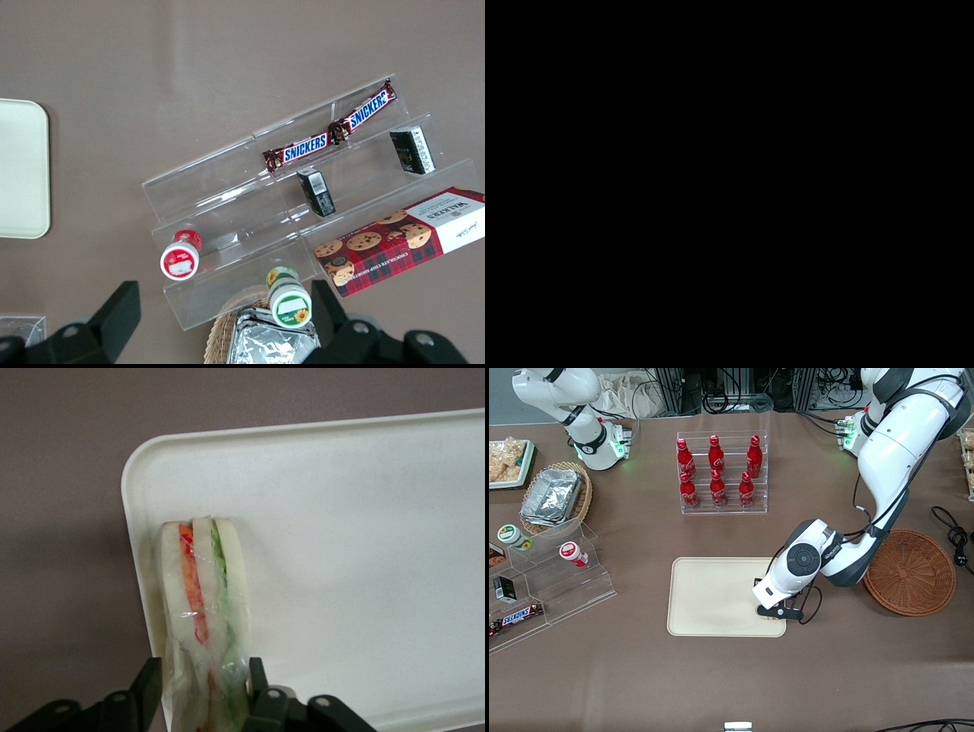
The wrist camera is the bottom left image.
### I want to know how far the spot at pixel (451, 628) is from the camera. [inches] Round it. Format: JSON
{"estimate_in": 10}

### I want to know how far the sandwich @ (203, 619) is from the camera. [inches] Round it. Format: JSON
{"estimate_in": 6}

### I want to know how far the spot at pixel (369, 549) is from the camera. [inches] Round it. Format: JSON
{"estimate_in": 9}

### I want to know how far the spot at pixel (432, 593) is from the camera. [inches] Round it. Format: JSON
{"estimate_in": 10}

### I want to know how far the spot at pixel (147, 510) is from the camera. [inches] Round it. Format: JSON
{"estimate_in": 8}

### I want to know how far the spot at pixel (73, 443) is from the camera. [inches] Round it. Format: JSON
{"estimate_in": 8}

